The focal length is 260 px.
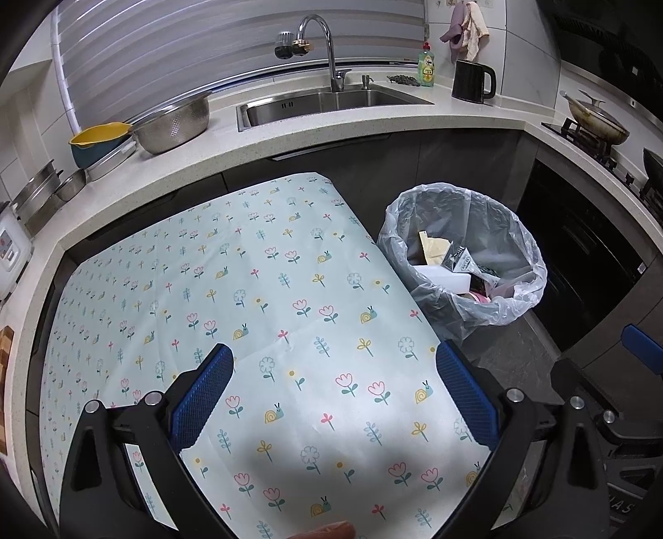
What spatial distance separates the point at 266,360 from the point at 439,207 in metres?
0.38

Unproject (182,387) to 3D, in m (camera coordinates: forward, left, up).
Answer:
(0.073, 0.054, -0.042)

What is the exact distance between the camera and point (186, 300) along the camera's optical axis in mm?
293

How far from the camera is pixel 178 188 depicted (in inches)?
17.93

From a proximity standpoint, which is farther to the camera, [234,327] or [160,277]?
[160,277]

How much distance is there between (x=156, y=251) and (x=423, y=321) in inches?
16.93

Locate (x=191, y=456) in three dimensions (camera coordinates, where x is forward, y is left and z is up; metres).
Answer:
(0.169, 0.137, -0.181)

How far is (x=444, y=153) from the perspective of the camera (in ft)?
2.13

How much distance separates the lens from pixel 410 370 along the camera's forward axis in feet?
0.71

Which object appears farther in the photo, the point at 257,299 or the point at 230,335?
the point at 257,299

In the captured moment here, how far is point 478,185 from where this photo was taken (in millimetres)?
796

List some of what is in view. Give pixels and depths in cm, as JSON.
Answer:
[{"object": "pale green flower-and-snail cloth", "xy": [257, 299], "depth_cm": 28.6}, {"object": "steel sink", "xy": [327, 104], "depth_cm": 85.2}, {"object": "metal colander", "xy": [174, 125], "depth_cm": 49.2}, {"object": "white stone counter", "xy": [373, 125], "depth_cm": 51.1}]

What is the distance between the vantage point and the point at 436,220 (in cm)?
44.6

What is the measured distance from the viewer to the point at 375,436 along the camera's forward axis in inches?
7.12

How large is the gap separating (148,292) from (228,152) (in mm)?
313

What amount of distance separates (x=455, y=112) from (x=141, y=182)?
2.714 ft

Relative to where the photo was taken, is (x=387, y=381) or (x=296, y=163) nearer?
(x=387, y=381)

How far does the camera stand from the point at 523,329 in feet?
3.09
